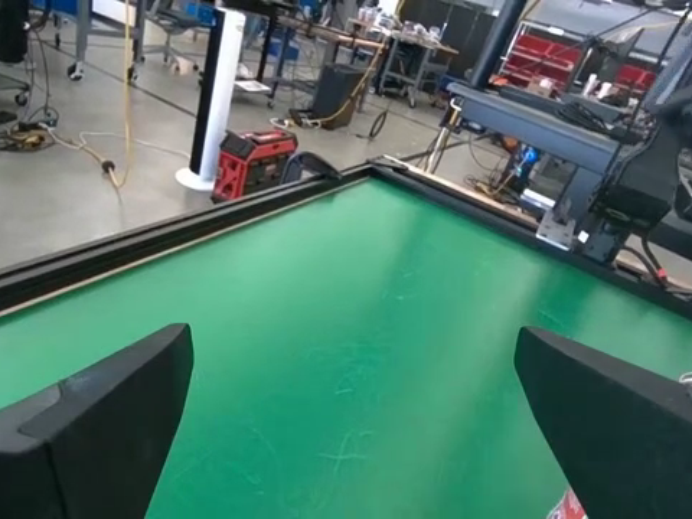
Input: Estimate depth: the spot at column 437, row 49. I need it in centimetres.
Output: 492.6 cm.
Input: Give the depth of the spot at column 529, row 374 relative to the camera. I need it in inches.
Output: 4.1 in.
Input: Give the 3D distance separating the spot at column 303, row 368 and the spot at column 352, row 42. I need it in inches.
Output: 185.6 in.
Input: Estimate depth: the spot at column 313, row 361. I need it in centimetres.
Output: 35.3 cm.
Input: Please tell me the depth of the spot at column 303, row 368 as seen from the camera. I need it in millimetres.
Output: 342 mm.
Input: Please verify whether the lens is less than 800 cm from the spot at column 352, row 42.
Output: Yes.
